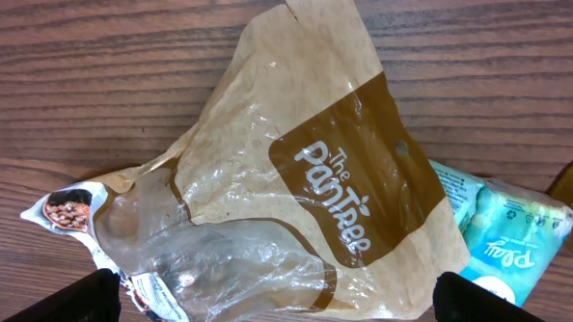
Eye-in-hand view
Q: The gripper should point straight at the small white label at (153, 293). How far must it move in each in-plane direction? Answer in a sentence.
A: Shift 79 mm to the left and 73 mm down.
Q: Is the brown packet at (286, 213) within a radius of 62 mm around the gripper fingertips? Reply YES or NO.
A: YES
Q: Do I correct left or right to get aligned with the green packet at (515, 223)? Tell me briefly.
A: Right, judging by the image.
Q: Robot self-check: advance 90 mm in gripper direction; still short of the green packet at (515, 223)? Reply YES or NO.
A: NO
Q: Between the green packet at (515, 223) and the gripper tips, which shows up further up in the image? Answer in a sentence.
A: The green packet at (515, 223) is further up in the image.
